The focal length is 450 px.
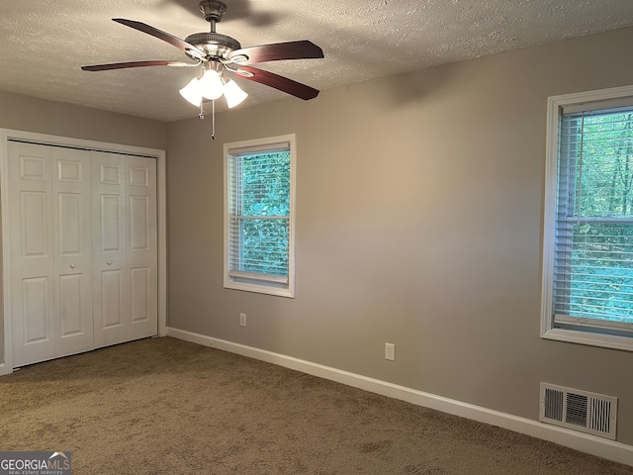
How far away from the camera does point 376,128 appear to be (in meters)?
3.31

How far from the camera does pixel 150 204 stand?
4.80 metres

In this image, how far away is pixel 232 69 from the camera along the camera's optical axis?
2230 millimetres

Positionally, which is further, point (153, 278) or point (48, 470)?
point (153, 278)

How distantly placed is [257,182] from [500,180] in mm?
2216

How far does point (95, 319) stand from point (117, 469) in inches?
93.1

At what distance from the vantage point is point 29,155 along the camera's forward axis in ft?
12.6

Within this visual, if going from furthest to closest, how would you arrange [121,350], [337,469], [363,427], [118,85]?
[121,350] > [118,85] > [363,427] > [337,469]

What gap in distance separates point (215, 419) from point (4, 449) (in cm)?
117

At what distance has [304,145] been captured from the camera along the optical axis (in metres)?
3.72

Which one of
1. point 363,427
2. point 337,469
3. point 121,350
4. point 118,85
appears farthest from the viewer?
point 121,350

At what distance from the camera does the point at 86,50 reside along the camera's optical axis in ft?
9.02

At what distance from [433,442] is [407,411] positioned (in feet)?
1.39

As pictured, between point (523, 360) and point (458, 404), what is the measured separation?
0.54m

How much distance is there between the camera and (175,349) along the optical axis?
14.5 ft

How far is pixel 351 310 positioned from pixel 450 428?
3.60ft

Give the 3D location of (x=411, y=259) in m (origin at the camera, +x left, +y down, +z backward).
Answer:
(-0.68, 0.16, -3.17)

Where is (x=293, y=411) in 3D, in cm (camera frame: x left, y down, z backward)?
(16, 119, -305)

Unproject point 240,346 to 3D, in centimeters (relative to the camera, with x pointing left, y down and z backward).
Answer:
(72, 104, -426)

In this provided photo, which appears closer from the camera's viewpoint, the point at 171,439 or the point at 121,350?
the point at 171,439

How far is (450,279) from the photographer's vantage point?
9.87 ft

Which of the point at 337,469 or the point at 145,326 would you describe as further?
the point at 145,326

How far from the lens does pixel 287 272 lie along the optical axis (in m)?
3.99
